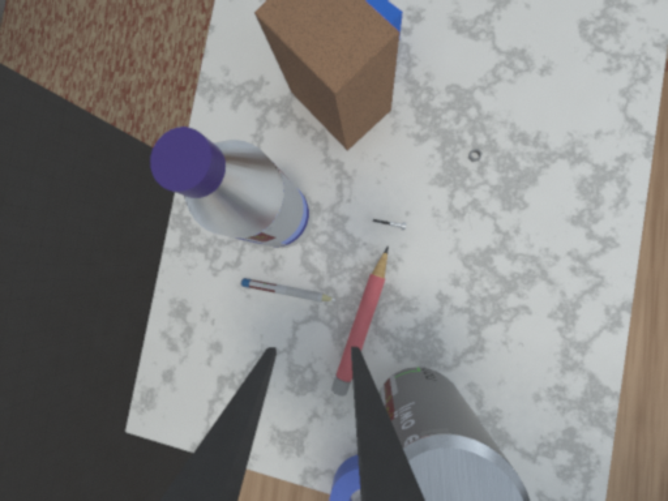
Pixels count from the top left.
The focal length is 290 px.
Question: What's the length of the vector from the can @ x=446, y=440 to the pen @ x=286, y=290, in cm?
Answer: 16.5 centimeters

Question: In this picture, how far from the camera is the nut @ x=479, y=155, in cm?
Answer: 25.0 centimeters

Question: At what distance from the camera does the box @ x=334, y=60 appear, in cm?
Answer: 18.2 centimeters

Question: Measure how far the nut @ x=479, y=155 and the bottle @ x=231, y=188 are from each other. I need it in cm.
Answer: 21.3 centimeters

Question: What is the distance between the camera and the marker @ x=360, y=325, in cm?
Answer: 24.4 centimeters

